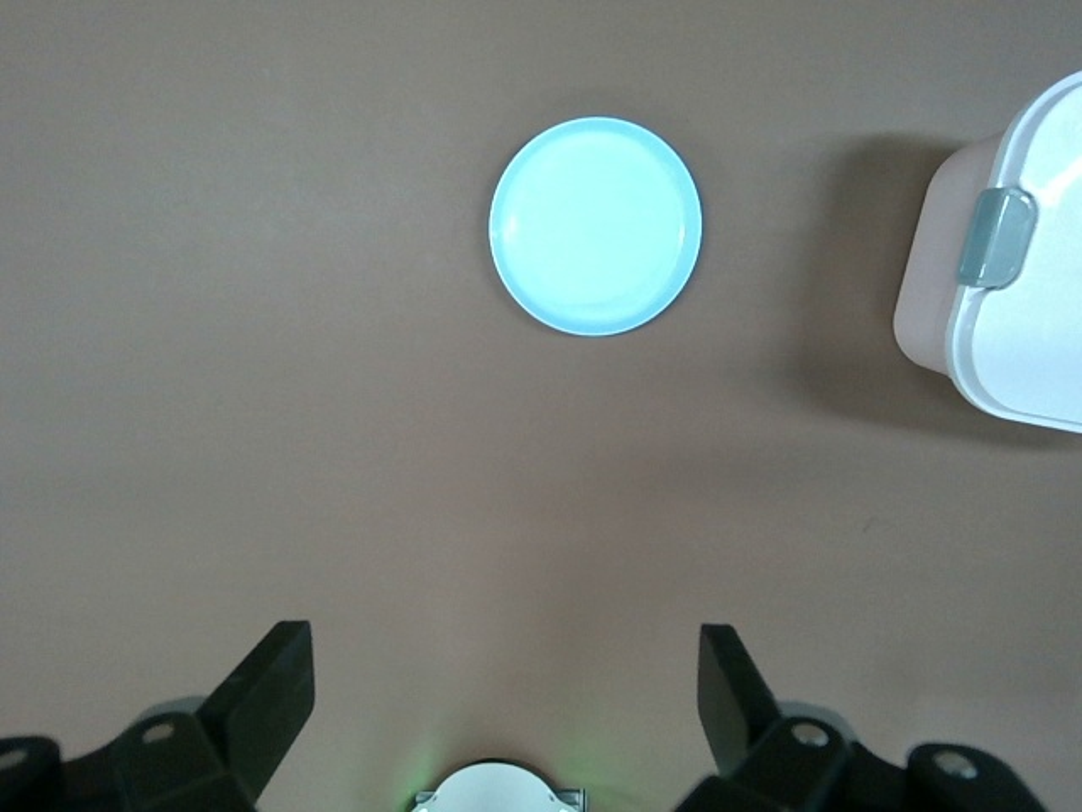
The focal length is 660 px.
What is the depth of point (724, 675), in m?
0.128
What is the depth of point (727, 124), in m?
0.571
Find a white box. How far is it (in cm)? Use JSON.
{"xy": [1015, 323], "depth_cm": 45.1}
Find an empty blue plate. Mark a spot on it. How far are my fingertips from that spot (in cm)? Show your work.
Where the fingertips would meet: pixel (505, 661), depth ≈ 16.4 cm
Empty blue plate: pixel (595, 227), depth ≈ 58.7 cm
Ahead = object depth − fingertip depth = 58.7 − 16.4 = 42.3 cm
Right of the fingertips ≈ 5.5 cm
Down from the fingertips ≈ -22.9 cm
Straight-line distance = √(ahead² + right² + down²) = √(42.3² + 5.5² + (-22.9)²) = 48.4 cm
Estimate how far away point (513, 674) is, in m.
0.685
